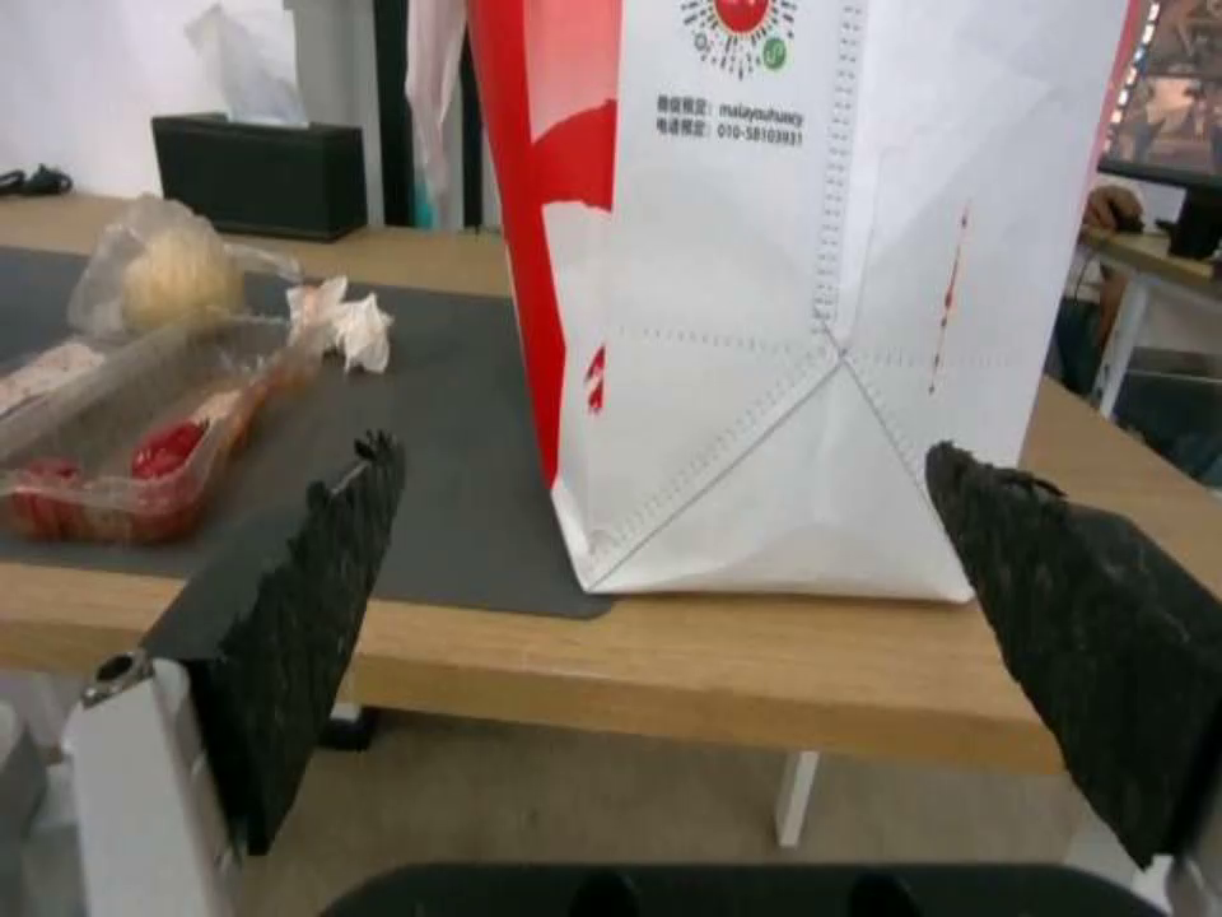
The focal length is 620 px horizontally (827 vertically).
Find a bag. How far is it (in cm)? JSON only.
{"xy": [815, 293], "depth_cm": 25.9}
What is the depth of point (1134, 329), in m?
1.305
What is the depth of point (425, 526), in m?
0.331
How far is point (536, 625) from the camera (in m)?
0.283
